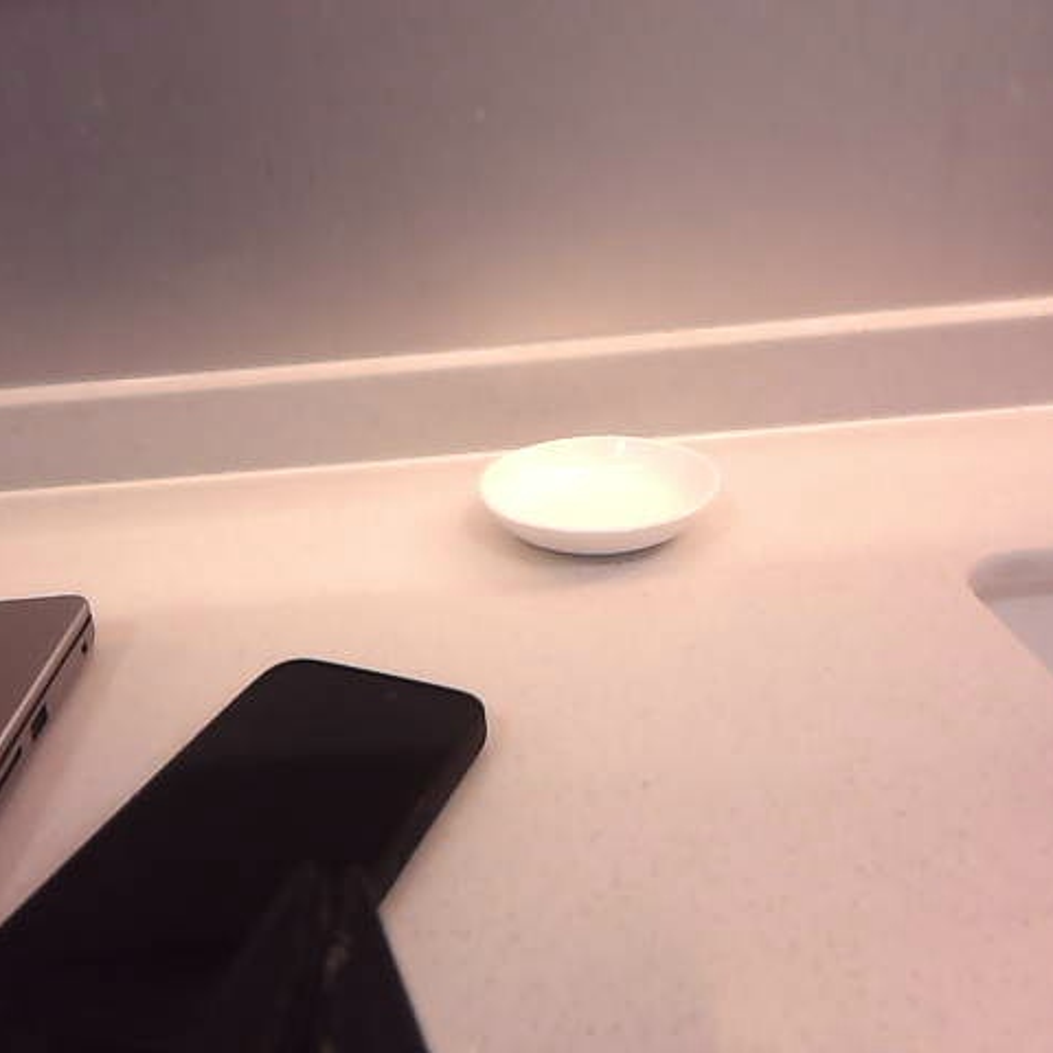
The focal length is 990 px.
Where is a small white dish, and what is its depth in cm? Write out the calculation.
Pixel: (593, 494)
Endpoints: (483, 495), (714, 495)
Size in pixels = 714 - 483 = 231 px
Actual size ≈ 9.7 cm
Depth = focal length × actual size / size in pixels = 990 × 9.7 / 231 = 41.6 cm
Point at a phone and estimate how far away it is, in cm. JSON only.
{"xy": [330, 766], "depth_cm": 28.7}
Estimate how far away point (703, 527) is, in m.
0.430
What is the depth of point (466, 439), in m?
0.525
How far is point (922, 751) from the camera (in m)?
0.288
